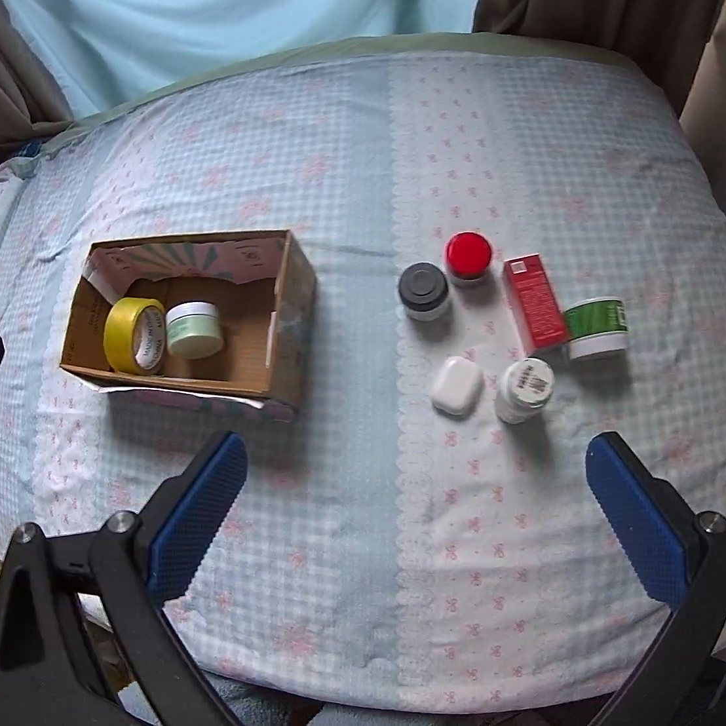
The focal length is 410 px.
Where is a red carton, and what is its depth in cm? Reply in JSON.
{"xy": [534, 307], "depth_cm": 38.5}
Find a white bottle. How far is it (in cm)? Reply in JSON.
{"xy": [527, 384], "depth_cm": 30.2}
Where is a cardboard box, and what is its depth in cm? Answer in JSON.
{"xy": [257, 278], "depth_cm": 44.4}
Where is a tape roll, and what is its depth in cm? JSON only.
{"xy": [134, 331], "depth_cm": 36.5}
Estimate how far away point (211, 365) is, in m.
0.423
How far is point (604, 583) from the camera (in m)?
0.307
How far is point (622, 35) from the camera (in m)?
0.582
